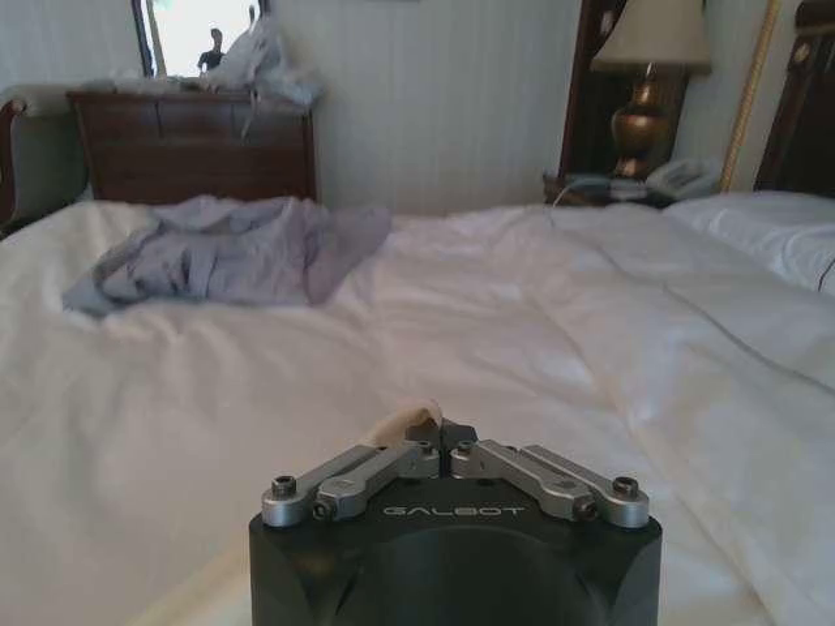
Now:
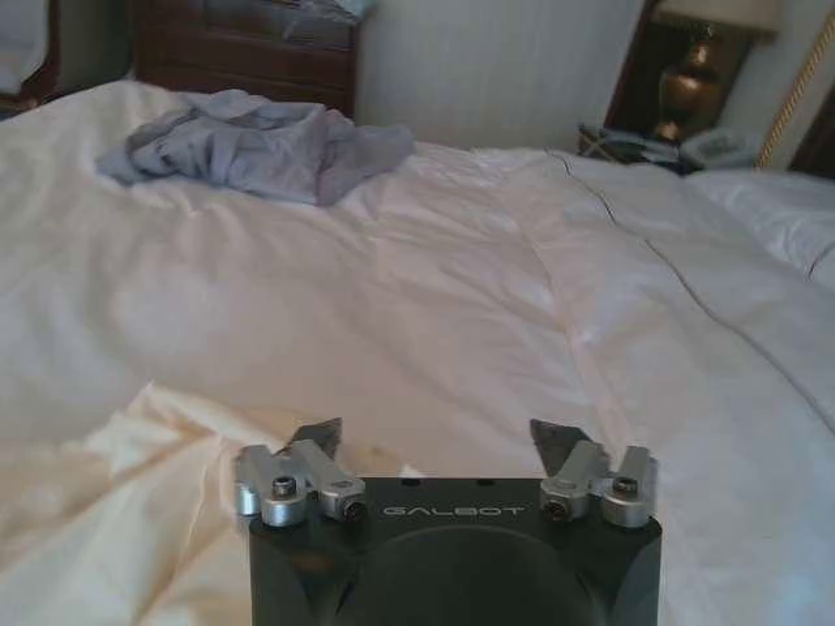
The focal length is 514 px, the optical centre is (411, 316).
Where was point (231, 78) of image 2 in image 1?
[190, 182]
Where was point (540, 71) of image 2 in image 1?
[490, 130]
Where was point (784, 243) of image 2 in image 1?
[783, 262]
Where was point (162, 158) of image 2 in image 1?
[135, 282]
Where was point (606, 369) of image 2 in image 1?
[682, 451]
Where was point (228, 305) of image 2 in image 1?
[236, 448]
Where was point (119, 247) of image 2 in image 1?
[99, 396]
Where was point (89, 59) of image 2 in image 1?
[45, 184]
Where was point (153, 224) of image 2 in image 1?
[134, 361]
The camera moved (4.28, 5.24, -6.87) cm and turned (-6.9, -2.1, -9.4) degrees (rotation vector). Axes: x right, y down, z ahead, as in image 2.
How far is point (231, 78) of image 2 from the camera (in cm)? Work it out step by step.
Match in image 1: (190, 182)
Lens distortion: small
Corrected for the turn = (190, 182) rotated by (6.9, 2.1, 9.4) degrees = (233, 82)
Disparity in y = 82 - 78 = 4 px, too small to triangulate
Depth ≈ 264.0 cm
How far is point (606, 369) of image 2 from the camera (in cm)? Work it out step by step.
Match in image 1: (682, 451)
Lens distortion: small
Corrected for the turn = (682, 451) rotated by (6.9, 2.1, 9.4) degrees = (678, 432)
Disparity in x = 678 - 606 = 72 px
Pixels from centre = 678 - 411 = 267 px
Depth = (focal length · move right - pixels from centre · move ahead) / disparity = (514 · 4.28 - 267 · (-6.87)) / 72 = (2199.92 - (-1834.29)) / 72 = 4034.21 / 72 = 56.0 cm
